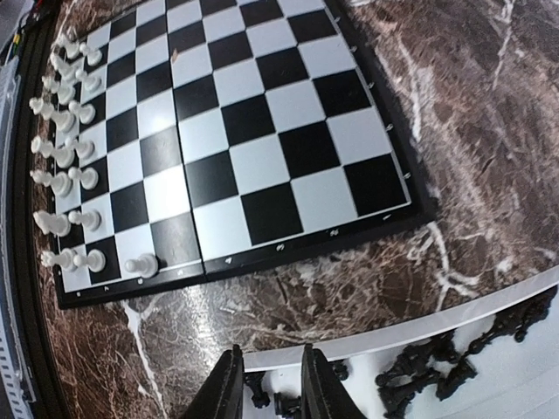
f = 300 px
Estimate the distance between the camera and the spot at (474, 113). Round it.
Around 18cm
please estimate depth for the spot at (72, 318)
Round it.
Around 21cm
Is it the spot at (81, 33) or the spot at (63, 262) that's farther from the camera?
The spot at (81, 33)
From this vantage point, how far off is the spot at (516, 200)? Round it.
Around 16cm
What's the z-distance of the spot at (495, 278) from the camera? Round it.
Around 16cm
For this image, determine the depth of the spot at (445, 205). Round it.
Around 17cm
